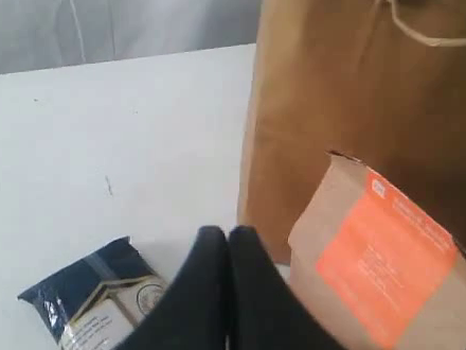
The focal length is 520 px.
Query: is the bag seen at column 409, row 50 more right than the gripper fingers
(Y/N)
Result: Y.
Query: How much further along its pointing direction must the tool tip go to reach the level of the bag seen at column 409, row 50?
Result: Estimated 201 mm.
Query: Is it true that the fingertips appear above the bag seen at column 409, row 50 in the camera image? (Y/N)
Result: N.
